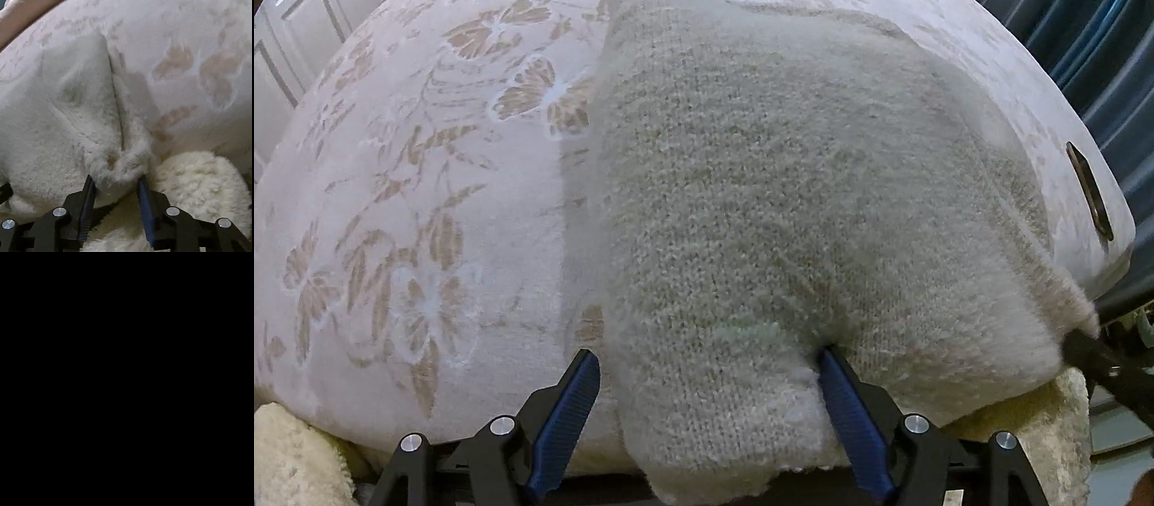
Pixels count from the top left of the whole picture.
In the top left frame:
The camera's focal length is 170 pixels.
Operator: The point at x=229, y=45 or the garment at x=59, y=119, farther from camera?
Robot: the point at x=229, y=45
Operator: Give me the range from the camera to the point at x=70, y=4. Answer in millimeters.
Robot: 562mm
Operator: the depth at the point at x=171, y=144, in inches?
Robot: 6.9in
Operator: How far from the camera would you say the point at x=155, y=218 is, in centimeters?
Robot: 7.3cm
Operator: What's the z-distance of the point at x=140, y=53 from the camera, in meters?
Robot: 0.251m
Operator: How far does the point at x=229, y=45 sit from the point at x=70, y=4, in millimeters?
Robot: 649mm
